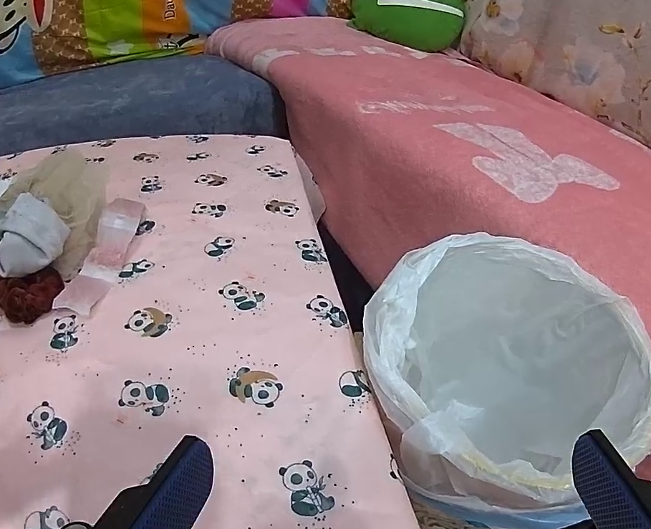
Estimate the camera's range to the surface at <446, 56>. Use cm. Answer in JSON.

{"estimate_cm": 114.7}

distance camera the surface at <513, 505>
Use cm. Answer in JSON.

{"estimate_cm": 22.7}

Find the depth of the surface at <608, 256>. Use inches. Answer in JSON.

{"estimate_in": 16.1}

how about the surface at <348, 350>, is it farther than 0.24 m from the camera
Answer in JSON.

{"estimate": true}

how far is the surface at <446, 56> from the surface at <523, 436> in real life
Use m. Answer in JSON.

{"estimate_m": 1.066}

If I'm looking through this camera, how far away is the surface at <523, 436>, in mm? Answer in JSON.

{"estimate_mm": 453}

